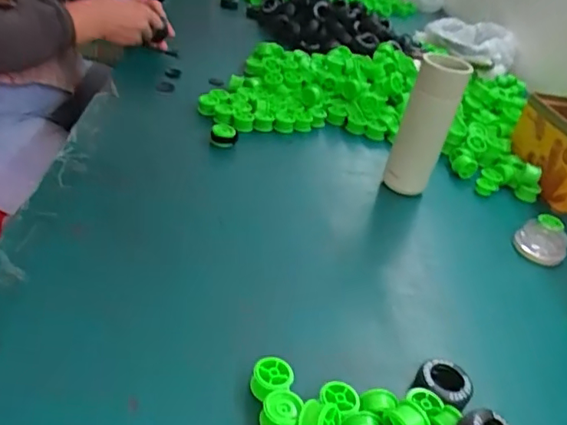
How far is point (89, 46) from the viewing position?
136.5 cm

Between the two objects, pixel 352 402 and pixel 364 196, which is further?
pixel 364 196

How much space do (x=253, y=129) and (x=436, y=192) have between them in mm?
323

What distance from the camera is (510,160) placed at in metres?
0.952

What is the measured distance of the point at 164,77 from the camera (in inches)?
43.34

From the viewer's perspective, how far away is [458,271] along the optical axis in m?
0.702

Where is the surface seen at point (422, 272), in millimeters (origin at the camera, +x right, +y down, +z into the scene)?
(171, 74, 688)

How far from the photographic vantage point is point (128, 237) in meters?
0.649

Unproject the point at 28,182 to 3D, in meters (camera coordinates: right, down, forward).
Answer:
(-0.450, -0.052, 0.969)

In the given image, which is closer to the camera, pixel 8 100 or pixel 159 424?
pixel 159 424

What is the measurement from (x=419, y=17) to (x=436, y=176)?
135.6 cm

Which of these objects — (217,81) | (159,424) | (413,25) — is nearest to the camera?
(159,424)

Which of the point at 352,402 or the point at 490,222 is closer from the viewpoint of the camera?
the point at 352,402

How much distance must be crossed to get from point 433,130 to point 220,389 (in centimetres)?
46.3

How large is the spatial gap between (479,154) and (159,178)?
0.527m

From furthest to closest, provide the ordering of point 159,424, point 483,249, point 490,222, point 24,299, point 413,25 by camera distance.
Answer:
1. point 413,25
2. point 490,222
3. point 483,249
4. point 24,299
5. point 159,424

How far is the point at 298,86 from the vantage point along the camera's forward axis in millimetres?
1045

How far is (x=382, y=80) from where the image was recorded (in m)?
1.085

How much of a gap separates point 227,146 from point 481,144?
1.397 ft

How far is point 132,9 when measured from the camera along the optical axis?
3.487 ft

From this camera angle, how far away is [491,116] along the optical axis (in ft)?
3.437

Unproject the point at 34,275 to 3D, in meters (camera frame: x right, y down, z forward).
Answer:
(-0.254, 0.065, 0.563)

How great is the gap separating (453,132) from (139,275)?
0.600 meters
